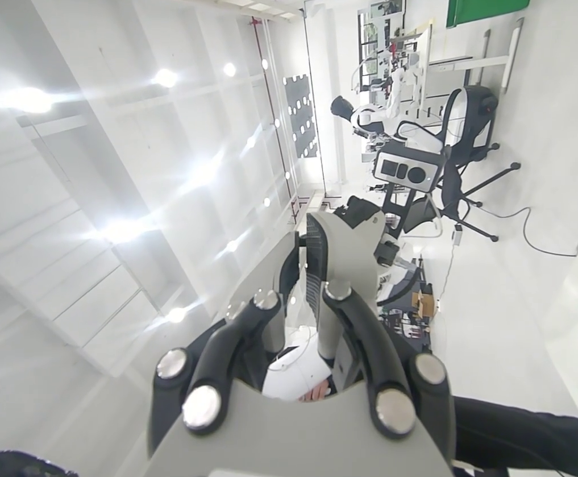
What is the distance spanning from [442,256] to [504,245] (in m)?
2.387

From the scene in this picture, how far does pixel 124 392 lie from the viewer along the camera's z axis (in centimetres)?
630.5

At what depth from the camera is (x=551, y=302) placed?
55.64 inches

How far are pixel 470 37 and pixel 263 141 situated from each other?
602.3 cm

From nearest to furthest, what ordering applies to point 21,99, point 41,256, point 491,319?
point 491,319 < point 21,99 < point 41,256

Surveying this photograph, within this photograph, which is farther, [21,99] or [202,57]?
[202,57]

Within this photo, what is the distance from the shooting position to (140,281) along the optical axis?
6.255 m

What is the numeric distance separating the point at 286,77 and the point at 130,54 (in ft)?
14.040

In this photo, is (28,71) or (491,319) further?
(28,71)

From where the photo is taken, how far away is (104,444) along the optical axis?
5.963 metres

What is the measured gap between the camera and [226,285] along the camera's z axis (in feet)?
24.326

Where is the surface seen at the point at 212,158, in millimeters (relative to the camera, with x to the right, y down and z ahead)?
(-2022, -2135, 6755)

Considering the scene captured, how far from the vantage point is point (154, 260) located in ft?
21.196

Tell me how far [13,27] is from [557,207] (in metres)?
7.750

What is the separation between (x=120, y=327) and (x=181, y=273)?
175.8 cm

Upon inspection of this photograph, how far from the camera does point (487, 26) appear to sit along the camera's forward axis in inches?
87.87

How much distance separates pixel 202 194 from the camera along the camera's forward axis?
674.4cm

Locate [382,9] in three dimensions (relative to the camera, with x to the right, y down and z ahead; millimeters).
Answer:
(2383, -5827, 6118)

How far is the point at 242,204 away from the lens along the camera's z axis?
296.39 inches

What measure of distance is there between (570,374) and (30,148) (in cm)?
713.6

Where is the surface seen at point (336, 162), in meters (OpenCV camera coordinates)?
(1.598, -2.515, 8.217)

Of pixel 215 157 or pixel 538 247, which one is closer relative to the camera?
pixel 538 247

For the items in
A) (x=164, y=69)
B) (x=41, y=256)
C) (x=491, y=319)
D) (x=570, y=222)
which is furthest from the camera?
(x=164, y=69)
